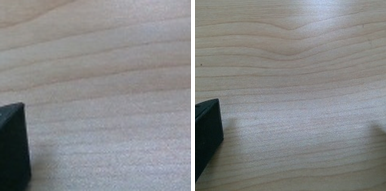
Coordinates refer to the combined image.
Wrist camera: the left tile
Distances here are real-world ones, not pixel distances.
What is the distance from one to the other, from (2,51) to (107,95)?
45 mm

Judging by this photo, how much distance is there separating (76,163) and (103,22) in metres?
0.058

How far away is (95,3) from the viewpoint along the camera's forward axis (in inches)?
5.35

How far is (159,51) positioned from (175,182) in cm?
5.0

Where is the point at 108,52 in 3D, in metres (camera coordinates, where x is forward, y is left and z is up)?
(0.123, -0.006, 0.016)

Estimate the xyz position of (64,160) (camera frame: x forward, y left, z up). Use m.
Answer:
(0.104, 0.010, -0.021)

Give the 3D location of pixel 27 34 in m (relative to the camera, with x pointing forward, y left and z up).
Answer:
(0.131, 0.026, 0.024)

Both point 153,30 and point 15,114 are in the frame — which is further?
point 153,30

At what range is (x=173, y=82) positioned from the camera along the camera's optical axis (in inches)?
4.50

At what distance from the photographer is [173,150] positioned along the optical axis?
0.335ft

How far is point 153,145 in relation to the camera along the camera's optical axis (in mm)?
104

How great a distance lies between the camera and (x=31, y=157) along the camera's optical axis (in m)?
0.106

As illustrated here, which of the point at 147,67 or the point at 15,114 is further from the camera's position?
the point at 147,67

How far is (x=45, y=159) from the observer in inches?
4.14

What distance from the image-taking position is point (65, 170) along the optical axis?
10.3 centimetres

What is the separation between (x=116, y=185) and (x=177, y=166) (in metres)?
0.020

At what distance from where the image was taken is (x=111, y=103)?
11.3cm

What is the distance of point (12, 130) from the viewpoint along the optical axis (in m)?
0.084

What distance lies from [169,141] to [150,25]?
1.94 inches
